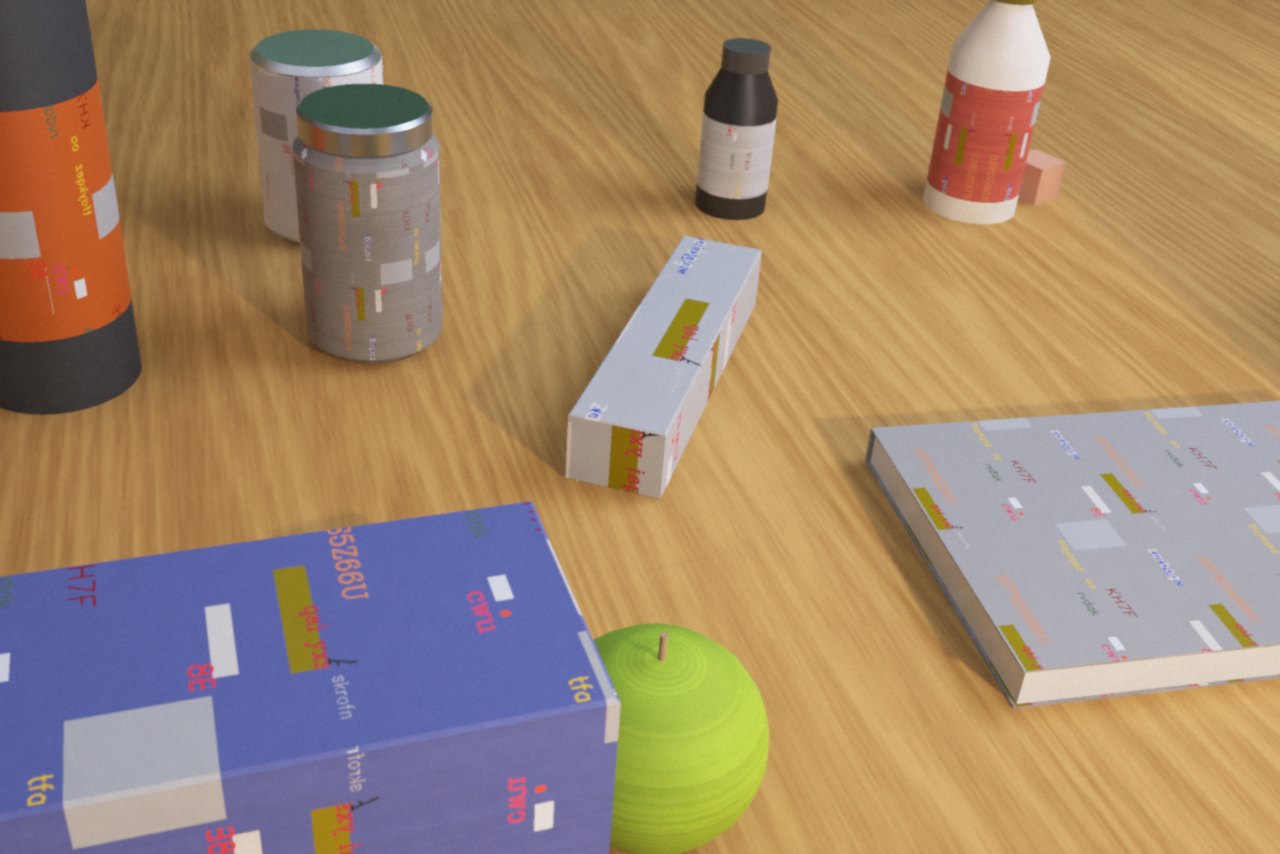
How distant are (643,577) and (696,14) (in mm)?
806

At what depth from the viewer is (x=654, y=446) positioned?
24.44 inches

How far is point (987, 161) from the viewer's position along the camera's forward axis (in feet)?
2.925

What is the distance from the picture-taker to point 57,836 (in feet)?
0.724

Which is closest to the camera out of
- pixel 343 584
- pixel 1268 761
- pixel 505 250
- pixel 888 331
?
pixel 343 584

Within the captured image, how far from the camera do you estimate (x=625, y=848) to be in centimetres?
44.4

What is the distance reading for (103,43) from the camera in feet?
3.601

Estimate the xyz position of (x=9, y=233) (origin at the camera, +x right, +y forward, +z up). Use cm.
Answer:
(-27.6, 60.9, 8.5)

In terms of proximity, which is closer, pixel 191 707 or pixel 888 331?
pixel 191 707

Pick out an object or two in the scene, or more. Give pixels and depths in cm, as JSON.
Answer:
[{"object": "box", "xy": [663, 369], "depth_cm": 66.3}, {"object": "cube", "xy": [1041, 178], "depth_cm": 93.6}]

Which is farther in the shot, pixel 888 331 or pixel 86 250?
pixel 888 331

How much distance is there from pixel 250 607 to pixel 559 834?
0.071 m

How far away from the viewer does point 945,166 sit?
90.8 centimetres

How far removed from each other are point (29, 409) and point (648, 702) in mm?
382

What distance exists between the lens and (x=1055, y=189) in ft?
3.130

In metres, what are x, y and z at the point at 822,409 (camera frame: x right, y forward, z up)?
(0.093, 0.710, 0.009)

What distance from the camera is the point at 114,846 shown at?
0.226 metres

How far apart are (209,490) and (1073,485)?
389mm
